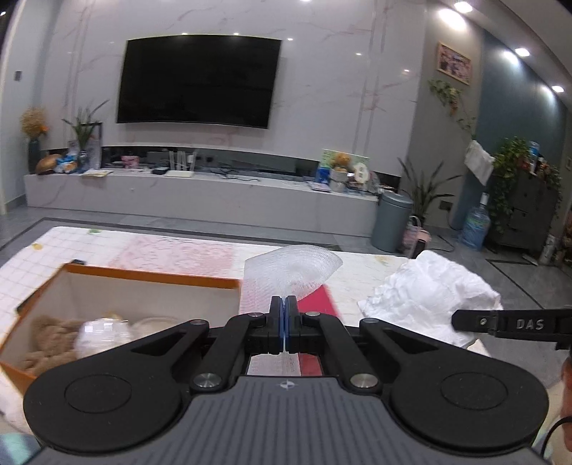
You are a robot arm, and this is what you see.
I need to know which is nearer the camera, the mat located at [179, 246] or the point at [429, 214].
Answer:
the mat located at [179, 246]
